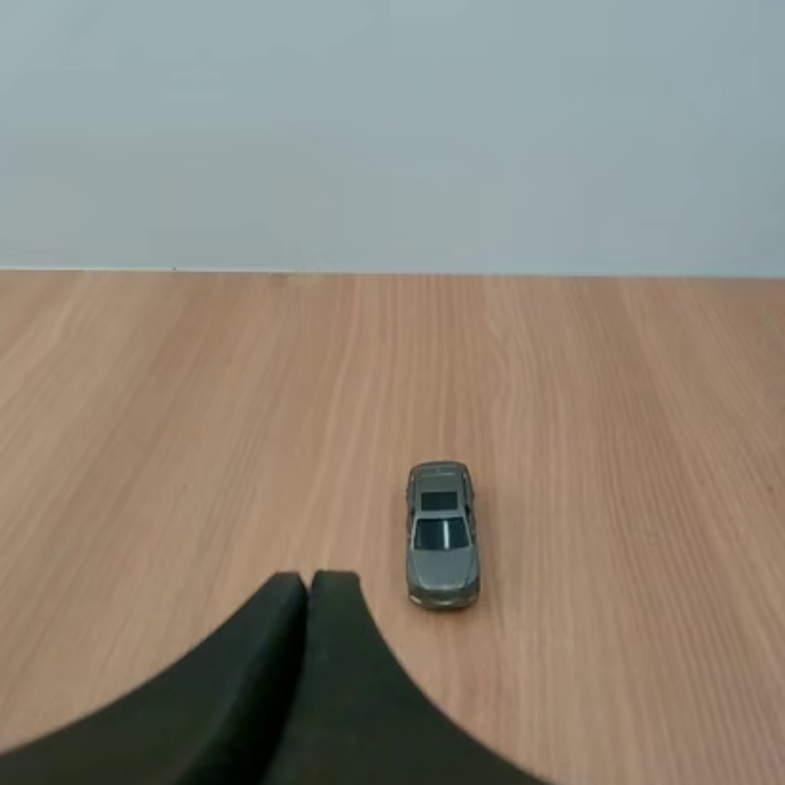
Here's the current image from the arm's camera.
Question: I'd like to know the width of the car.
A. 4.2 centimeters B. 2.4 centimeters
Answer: B. 2.4 centimeters

